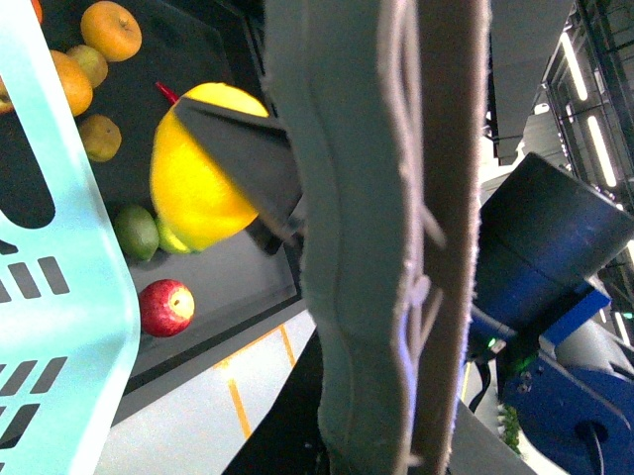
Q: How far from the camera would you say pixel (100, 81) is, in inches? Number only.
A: 22.1
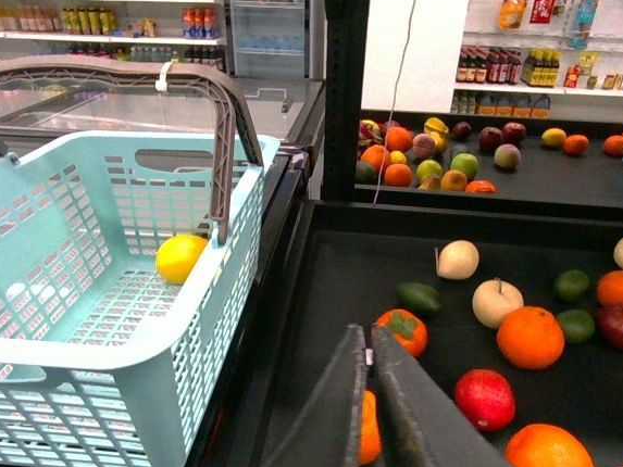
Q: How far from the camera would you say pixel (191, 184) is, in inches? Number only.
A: 22.7
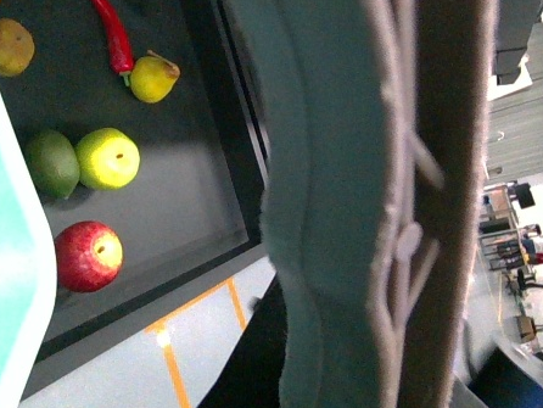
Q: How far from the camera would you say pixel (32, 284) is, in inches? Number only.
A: 8.6
